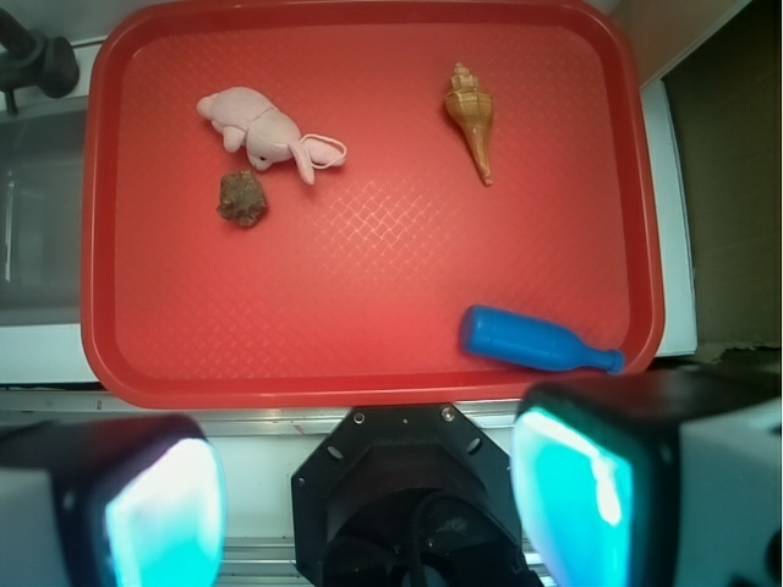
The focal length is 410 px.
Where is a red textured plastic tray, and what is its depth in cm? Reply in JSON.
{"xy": [367, 306], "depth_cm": 29.1}
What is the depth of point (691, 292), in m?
0.304
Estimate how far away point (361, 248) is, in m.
0.295
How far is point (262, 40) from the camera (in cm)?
30.2
